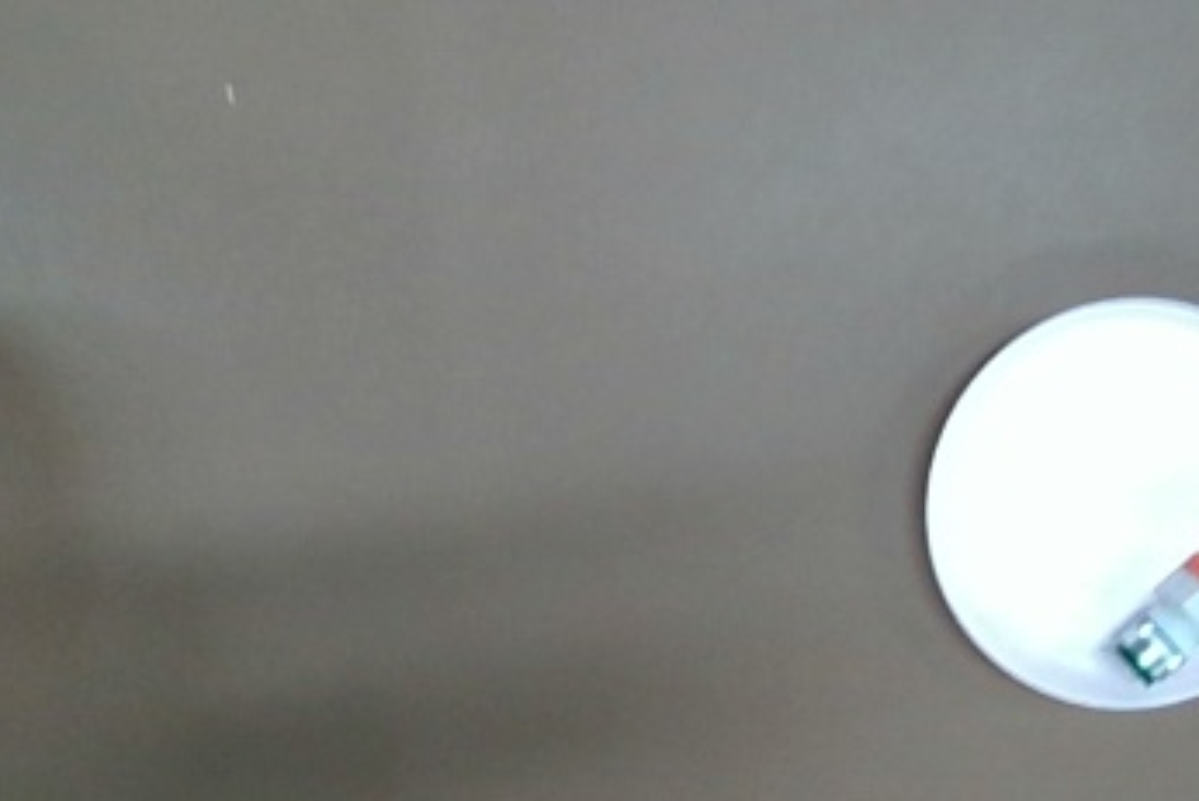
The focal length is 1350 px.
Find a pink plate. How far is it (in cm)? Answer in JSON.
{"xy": [1082, 480], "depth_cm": 60.8}
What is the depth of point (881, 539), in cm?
61.9
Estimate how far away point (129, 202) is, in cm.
60.3
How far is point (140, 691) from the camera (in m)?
0.628
